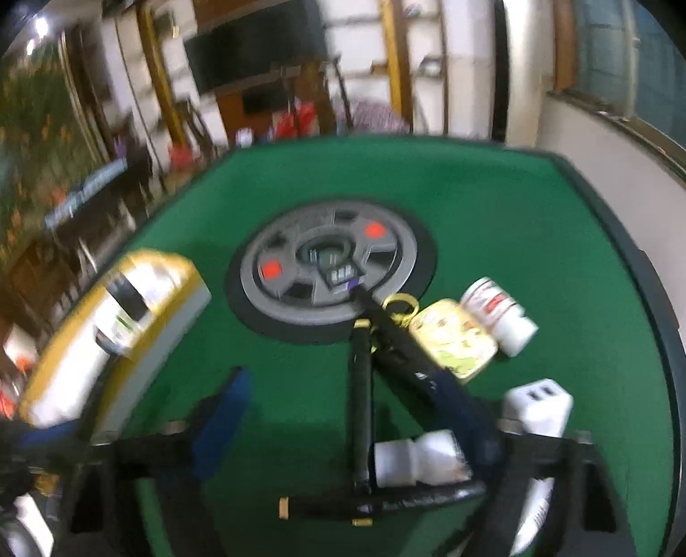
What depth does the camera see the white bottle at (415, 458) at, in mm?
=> 117 mm
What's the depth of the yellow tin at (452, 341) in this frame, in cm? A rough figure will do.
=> 18 cm
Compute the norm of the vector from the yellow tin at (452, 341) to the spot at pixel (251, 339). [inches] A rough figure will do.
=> 6 in
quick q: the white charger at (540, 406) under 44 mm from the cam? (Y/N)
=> N
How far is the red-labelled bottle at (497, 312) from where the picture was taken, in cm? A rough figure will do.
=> 18 cm
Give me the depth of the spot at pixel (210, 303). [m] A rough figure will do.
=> 0.26 m
